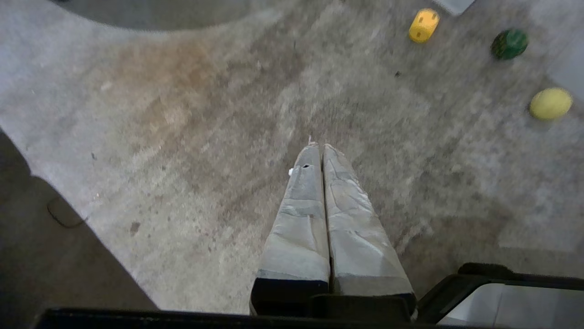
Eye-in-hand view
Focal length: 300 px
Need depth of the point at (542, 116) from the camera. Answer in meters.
0.628 metres

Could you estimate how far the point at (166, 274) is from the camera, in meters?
0.610 metres

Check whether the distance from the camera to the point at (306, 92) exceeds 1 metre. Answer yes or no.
no

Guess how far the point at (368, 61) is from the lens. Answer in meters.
0.690 metres

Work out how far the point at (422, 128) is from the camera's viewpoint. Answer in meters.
0.656 metres

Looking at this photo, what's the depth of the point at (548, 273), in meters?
0.594 metres

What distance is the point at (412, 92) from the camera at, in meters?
0.673 metres

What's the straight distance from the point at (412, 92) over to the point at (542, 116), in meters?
0.271 metres

